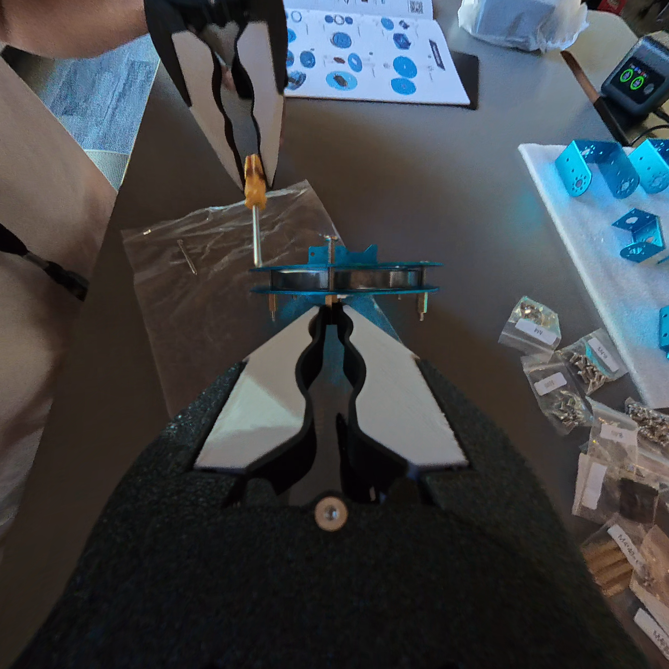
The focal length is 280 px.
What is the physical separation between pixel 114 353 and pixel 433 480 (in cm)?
23.2

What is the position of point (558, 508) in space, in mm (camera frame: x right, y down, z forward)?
(153, 119, 191)

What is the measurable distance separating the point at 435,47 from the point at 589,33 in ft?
1.043

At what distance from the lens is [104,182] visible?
0.285 m

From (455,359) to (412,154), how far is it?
0.243m

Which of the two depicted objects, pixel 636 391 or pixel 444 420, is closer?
pixel 444 420

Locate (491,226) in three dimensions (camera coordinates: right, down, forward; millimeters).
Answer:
(161, -111, 288)

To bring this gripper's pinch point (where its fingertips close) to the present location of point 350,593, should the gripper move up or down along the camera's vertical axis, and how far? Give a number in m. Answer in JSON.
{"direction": "down", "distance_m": 0.054}

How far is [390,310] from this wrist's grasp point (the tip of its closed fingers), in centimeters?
10.0

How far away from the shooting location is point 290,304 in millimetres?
226

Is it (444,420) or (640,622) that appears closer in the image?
(444,420)

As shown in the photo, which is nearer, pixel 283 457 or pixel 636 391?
pixel 283 457

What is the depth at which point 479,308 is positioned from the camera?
24.9 centimetres

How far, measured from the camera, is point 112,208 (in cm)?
27.9

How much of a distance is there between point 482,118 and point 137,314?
45.0 centimetres

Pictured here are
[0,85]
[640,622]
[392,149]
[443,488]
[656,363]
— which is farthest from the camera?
[392,149]

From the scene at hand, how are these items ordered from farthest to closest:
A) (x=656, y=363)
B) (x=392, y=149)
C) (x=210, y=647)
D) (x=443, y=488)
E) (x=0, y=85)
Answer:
(x=392, y=149), (x=656, y=363), (x=0, y=85), (x=443, y=488), (x=210, y=647)

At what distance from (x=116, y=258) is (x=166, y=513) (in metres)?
0.253

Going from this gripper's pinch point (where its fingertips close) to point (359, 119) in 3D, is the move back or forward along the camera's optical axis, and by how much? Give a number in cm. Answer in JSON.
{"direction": "forward", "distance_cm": 18.1}

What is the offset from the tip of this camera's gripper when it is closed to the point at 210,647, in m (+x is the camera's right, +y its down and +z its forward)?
(-0.016, 0.057, -0.115)

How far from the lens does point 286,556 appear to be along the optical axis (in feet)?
0.151

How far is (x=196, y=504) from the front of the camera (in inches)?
2.22

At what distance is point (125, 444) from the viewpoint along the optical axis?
0.598ft

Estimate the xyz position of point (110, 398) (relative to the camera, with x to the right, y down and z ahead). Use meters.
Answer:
(-0.154, 0.044, 0.192)

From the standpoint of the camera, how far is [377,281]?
0.145 m

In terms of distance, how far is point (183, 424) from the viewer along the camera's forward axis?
0.240 feet

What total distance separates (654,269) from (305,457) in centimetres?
39.9
